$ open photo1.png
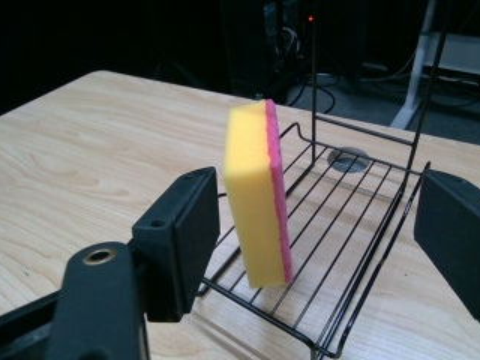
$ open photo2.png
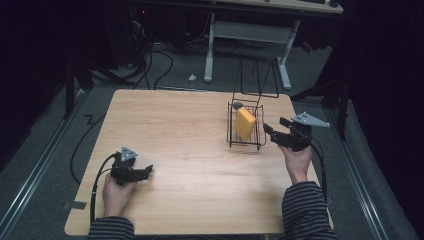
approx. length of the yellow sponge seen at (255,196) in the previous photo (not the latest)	12.4 cm.
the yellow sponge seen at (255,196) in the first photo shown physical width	2.9 cm.
